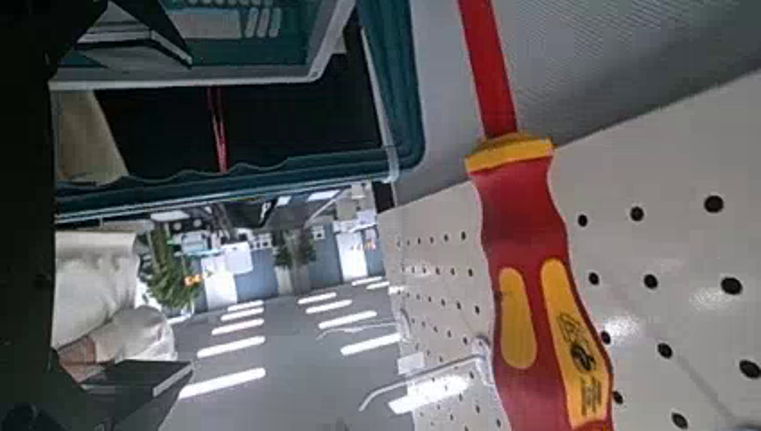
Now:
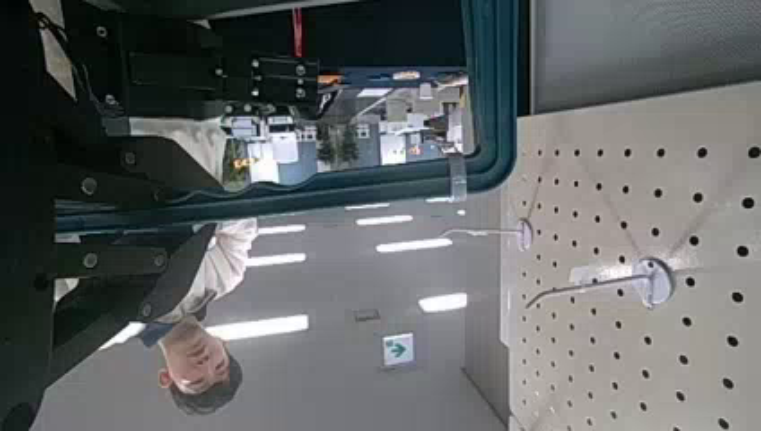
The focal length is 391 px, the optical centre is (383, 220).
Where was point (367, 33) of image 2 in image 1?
[293, 145]
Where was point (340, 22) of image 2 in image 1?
[266, 139]
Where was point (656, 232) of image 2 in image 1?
[477, 310]
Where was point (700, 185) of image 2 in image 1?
hidden
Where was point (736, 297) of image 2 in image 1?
hidden
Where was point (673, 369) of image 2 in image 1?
out of view
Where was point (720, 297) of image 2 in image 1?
hidden
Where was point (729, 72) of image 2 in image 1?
hidden
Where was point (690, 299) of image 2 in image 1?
hidden
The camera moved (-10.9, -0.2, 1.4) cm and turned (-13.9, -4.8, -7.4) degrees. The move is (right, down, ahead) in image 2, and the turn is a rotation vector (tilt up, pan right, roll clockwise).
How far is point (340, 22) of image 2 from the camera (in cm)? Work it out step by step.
In image 1: (266, 139)
Lens distortion: small
Corrected for the turn = (266, 139) rotated by (13.9, 4.8, 7.4) degrees = (311, 22)
Shift in x = 311 - 340 = -29 px
Pixels from centre = 311 - 383 = -72 px
Depth = (focal length * move right - pixels from centre * move ahead) / shift = (391 * (-10.9) - (-72) * 1.4) / (-29) = (-4261.9 - (-100.8)) / (-29) = -4161.1 / (-29) = 143.5 cm
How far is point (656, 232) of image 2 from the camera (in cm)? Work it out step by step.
In image 1: (477, 310)
Lens distortion: small
Corrected for the turn = (477, 310) rotated by (13.9, 4.8, 7.4) degrees = (503, 228)
Shift in x = 503 - 656 = -153 px
Pixels from centre = 503 - 383 = 120 px
Depth = (focal length * move right - pixels from centre * move ahead) / shift = (391 * (-10.9) - 120 * 1.4) / (-153) = (-4261.9 - 168) / (-153) = -4429.9 / (-153) = 29.0 cm
